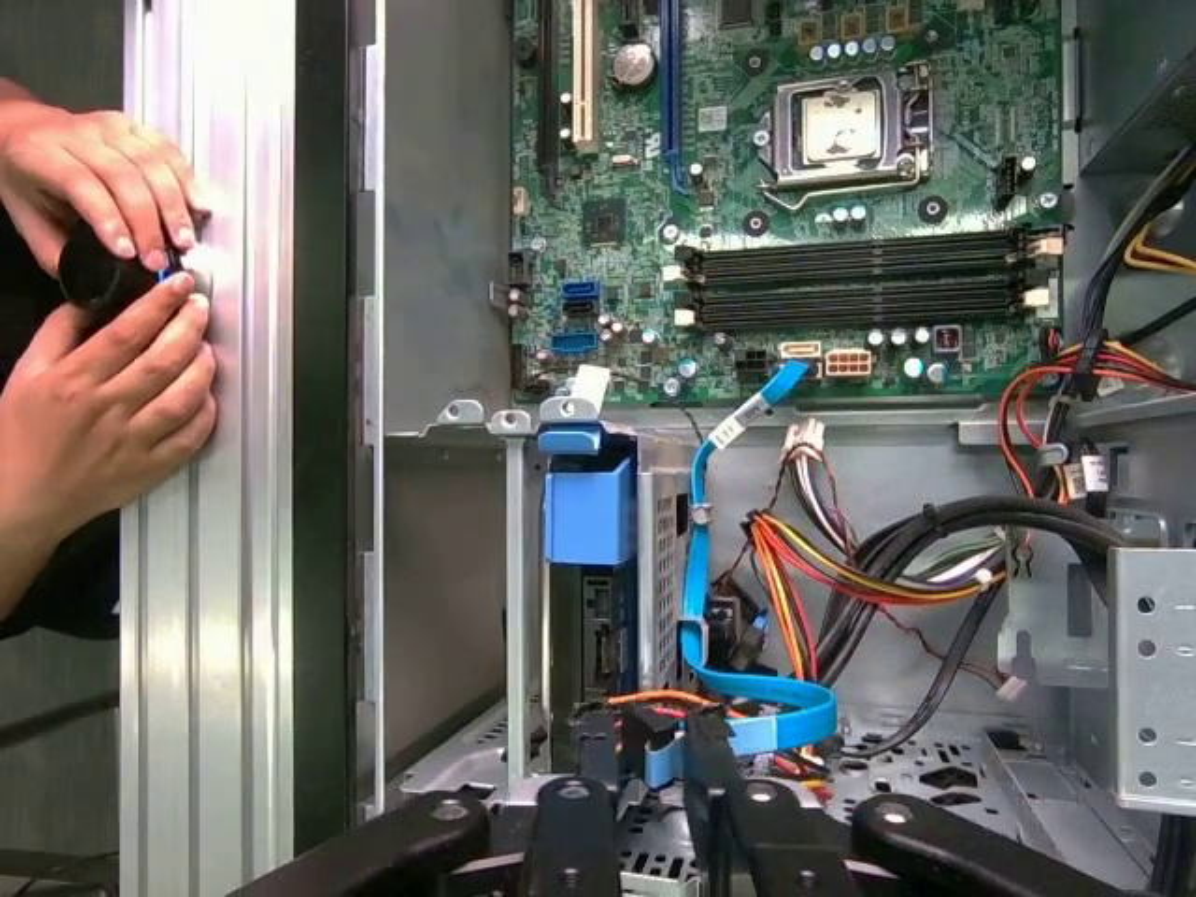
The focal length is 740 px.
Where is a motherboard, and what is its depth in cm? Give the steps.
Location: (757, 185)
Endpoints: (512, 202), (1062, 202)
Apparent span = 1062 - 512 = 550 px
Physical span ≈ 24.4 cm
Distance from the camera = focal length · physical span / apparent span = 740 · 24.4 / 550 = 32.8 cm
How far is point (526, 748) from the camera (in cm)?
22.3
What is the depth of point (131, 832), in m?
0.452
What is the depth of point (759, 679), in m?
0.243
